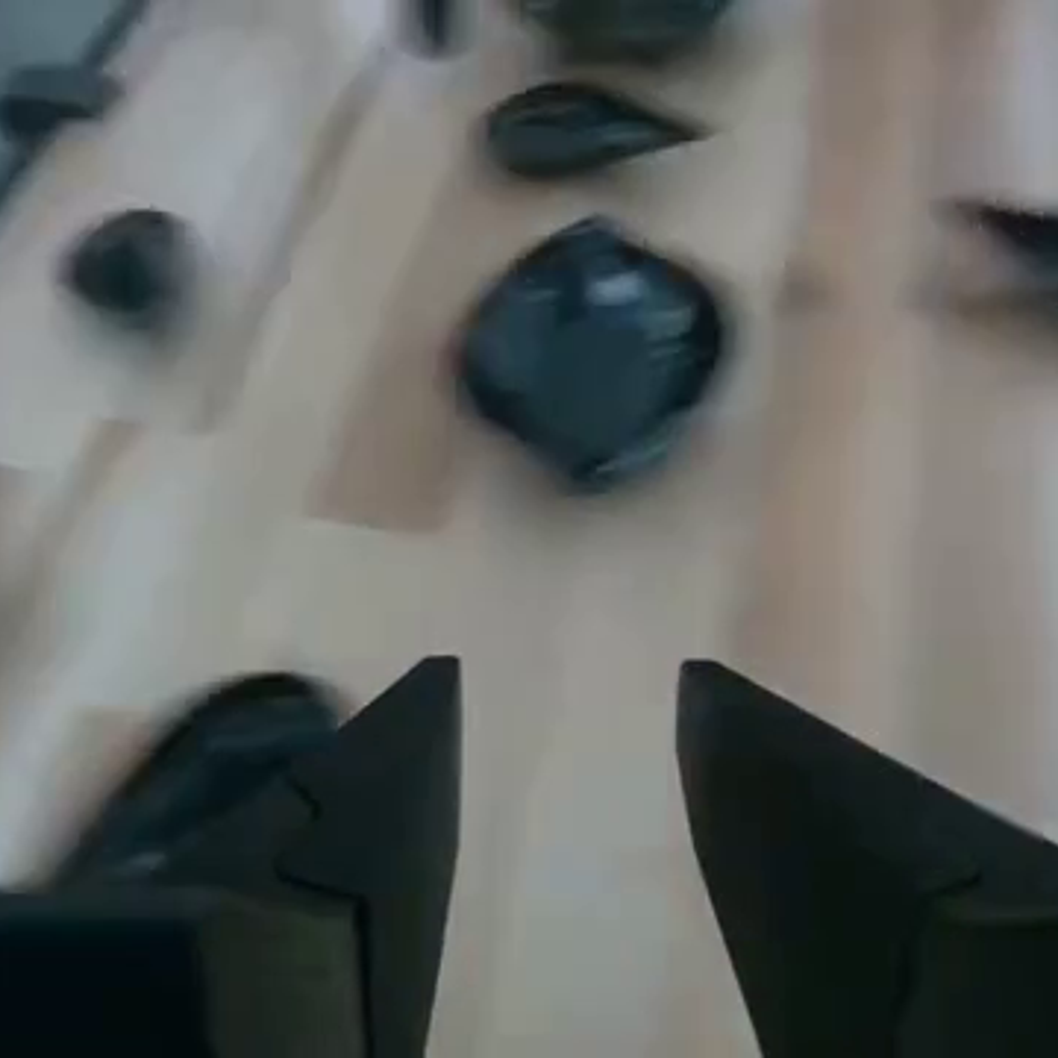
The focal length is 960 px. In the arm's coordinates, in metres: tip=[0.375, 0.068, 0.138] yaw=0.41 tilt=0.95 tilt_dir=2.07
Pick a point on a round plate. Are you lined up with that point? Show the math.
Round plate: at (595, 351)
Going straight down, the gripper lands at: (594, 943)
Gap right in the image ≈ 0.012 m
Gap up in the image ≈ 0.173 m
Image right, in the arm's axes = (cos(yaw), sin(yaw)) = (cos(0.41), sin(0.41)) = (0.917, 0.399)
Image up, in the arm's axes = (-sin(yaw), cos(yaw)) = (-0.399, 0.917)
Move = gap right × image right + gap up × image up = 0.012 × (0.917, 0.399) + 0.173 × (-0.399, 0.917) = (-0.058, 0.163) m
Goal = tip + move = (0.375, 0.068) + (-0.058, 0.163) = (0.317, 0.231) m
Distance to move = √((-0.058)² + 0.163²) = 0.173 m
Lined up (within 0.02 m)? 0.173 ≥ 0.02, so no
